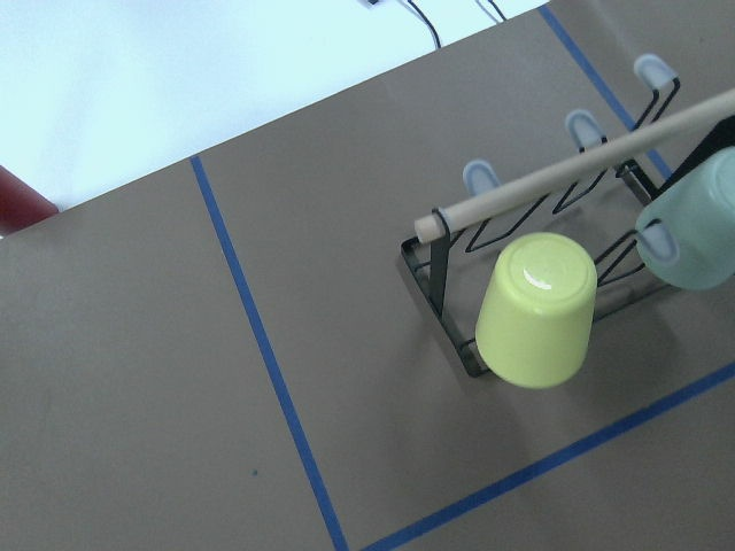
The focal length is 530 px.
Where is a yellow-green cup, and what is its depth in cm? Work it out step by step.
Pixel: (536, 310)
Opposite edges: (484, 295), (592, 325)
Size in the image = √((592 − 484)² + (325 − 295)²) = 112 px
True size ≈ 6.6 cm
Depth = focal length × true size / size in the image = 530 × 6.6 / 112 = 31.2 cm
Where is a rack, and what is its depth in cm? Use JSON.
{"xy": [442, 287], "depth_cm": 41.6}
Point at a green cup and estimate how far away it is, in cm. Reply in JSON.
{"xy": [701, 235], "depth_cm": 34.0}
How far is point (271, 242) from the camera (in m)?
0.512
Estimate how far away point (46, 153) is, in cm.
68.8
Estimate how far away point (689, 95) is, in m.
0.525
